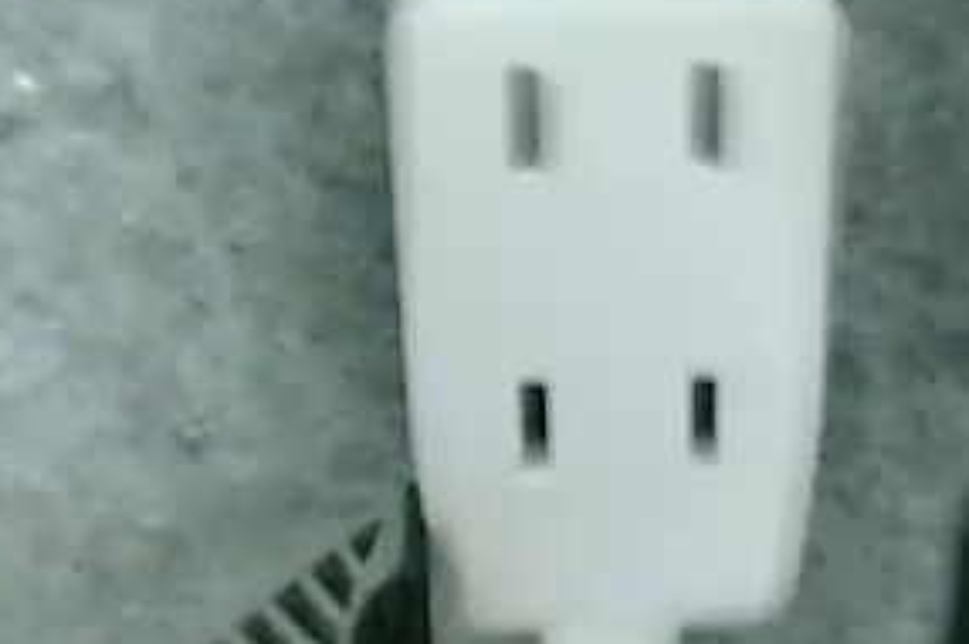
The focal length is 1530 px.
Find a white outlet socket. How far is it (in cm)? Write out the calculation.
Pixel: (614, 283)
Endpoints: (401, 315), (828, 315)
Apparent size = 828 − 401 = 427 px
Physical size ≈ 3.1 cm
Distance from the camera = focal length × physical size ÷ apparent size = 1530 × 3.1 ÷ 427 = 11.1 cm
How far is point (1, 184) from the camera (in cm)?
12.2
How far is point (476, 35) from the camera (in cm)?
10.2
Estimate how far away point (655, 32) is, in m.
0.102
